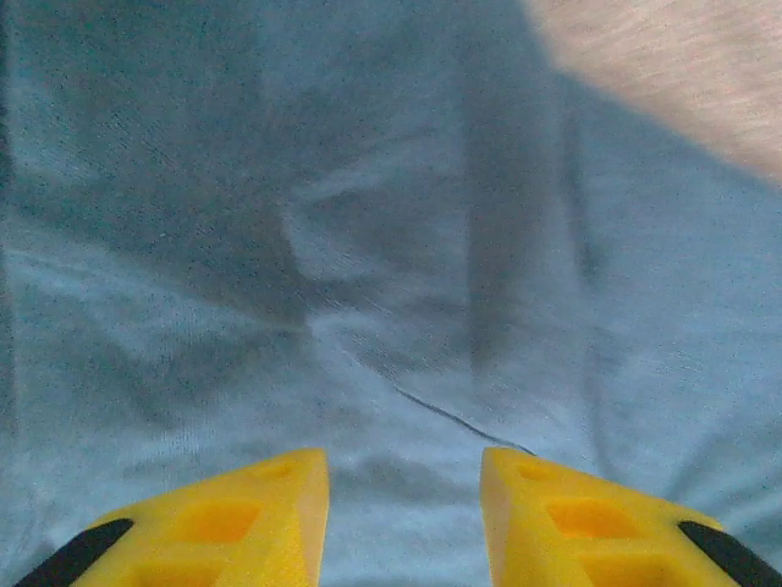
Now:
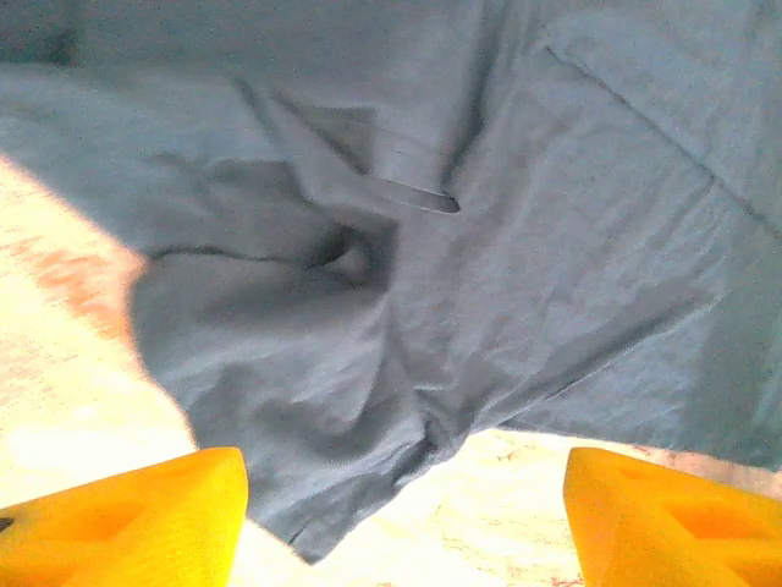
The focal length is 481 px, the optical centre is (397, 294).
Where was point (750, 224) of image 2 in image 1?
out of view
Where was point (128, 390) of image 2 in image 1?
out of view
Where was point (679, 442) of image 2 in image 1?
out of view
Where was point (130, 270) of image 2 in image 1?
out of view
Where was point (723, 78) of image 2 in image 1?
out of view
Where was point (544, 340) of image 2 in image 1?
out of view
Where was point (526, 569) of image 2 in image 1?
out of view
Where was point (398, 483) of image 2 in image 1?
out of view
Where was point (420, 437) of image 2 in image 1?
out of view
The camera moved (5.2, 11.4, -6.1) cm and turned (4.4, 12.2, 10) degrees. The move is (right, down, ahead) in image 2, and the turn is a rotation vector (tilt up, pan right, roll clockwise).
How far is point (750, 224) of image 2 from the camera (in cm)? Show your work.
Match in image 1: out of view, so can't triangulate
Estimated depth ≈ 35.3 cm
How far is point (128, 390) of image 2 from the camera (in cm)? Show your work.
Match in image 1: out of view, so can't triangulate
Estimated depth ≈ 18.5 cm
